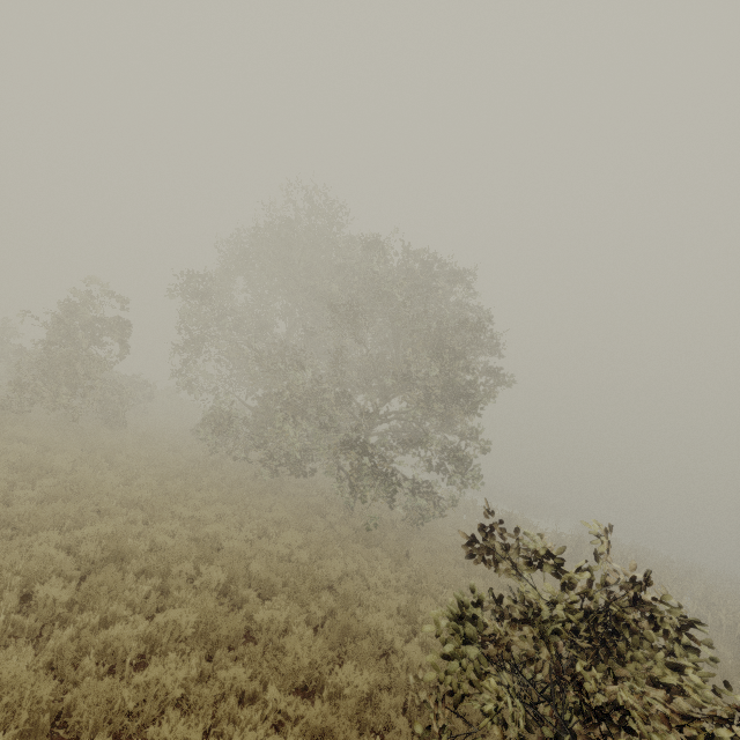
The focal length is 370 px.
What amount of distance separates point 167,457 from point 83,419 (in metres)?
6.89

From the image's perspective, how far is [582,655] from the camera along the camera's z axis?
450cm

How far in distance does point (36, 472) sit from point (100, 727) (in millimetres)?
8196

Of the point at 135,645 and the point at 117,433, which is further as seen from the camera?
the point at 117,433

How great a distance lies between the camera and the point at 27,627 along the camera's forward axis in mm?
5160

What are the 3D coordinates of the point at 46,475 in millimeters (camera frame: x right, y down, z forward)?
(-8782, 2875, 10055)

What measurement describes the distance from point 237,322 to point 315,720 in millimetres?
18391

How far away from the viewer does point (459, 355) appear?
1368 centimetres

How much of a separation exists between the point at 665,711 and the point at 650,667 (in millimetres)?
900

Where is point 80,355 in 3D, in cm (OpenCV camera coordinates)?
(-1267, -63, 1619)

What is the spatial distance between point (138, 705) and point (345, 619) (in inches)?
143

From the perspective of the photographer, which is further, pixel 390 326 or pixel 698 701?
pixel 390 326

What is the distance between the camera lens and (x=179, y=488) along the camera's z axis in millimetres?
12078

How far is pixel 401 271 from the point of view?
16234 millimetres

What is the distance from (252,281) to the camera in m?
21.5

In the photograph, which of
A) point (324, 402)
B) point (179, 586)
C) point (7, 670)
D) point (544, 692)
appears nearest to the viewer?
point (7, 670)

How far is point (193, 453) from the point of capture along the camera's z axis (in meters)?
18.7

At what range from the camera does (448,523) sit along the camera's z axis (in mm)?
21719

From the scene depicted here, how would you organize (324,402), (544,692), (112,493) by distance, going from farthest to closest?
1. (324,402)
2. (112,493)
3. (544,692)

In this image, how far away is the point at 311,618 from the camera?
7629 mm

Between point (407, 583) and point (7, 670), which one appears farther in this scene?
point (407, 583)
